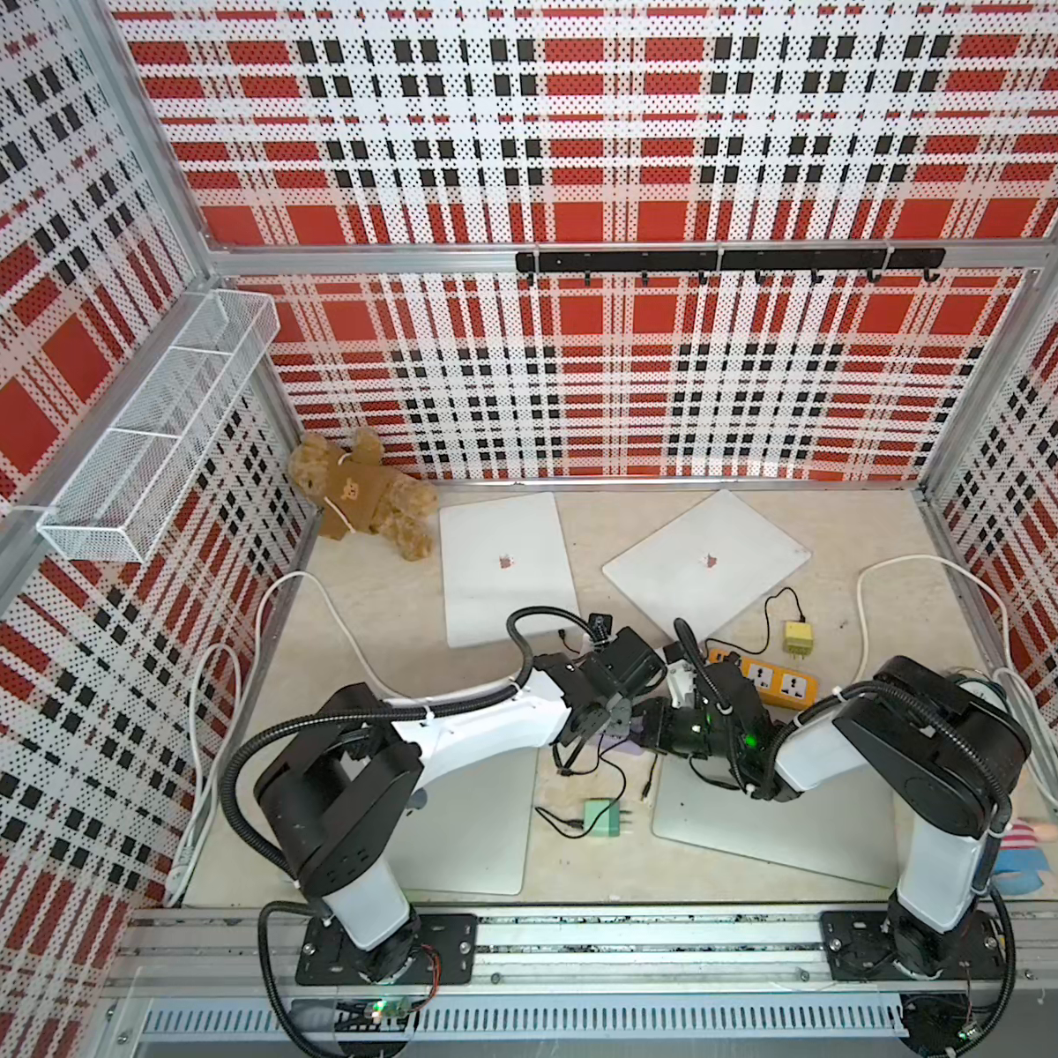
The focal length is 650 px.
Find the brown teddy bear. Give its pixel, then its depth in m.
(353, 489), 1.115 m
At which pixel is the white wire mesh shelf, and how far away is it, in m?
(113, 504), 0.695 m
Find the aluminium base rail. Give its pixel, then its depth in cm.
(550, 984), 73.9 cm
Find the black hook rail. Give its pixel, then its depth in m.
(701, 263), 0.900 m
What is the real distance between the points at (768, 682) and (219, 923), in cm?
76.8
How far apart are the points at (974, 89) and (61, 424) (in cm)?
110.3
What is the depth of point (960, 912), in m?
0.632
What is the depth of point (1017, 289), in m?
0.970
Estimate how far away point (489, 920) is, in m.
0.784
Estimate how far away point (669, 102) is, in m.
0.777
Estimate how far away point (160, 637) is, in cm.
83.2
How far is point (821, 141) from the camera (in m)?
0.816
